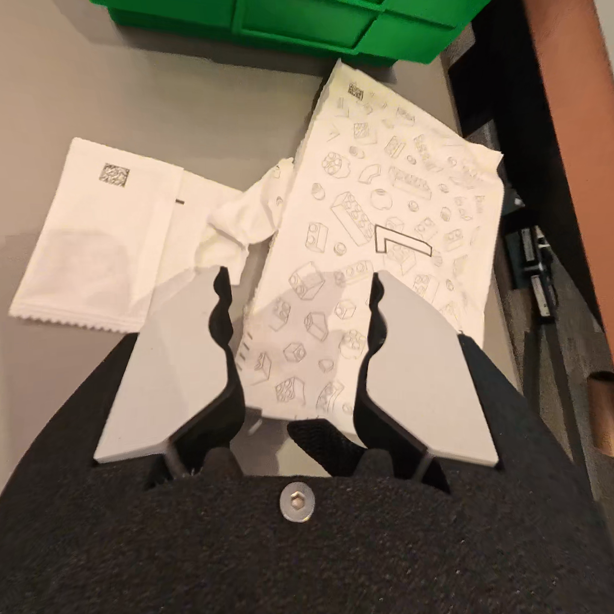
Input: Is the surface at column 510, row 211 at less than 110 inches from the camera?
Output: yes
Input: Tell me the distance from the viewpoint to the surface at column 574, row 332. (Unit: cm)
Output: 145.0 centimetres
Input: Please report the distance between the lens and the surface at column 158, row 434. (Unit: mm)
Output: 64 millimetres
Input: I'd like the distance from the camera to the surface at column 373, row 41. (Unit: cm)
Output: 17.5 centimetres
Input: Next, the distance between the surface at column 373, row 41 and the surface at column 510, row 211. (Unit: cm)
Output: 146.5 centimetres
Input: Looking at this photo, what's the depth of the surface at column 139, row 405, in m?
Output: 0.069 metres
